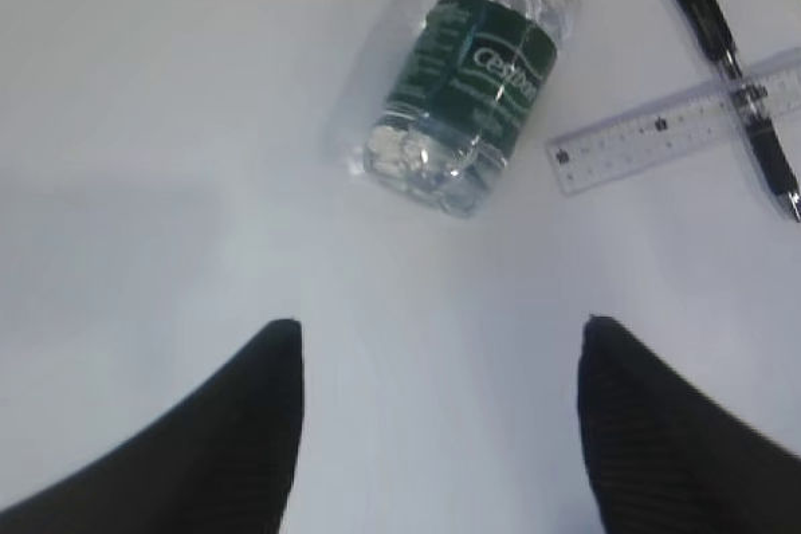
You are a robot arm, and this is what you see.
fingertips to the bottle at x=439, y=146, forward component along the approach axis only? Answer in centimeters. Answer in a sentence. The approach-axis offset between the TCP and the bottle at x=439, y=146 is 15.3 cm.
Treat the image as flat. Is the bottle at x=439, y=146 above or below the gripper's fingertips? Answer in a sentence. In the image, the bottle at x=439, y=146 is above the gripper's fingertips.
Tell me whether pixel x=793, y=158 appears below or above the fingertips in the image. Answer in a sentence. Pixel x=793, y=158 appears above the fingertips in the image.
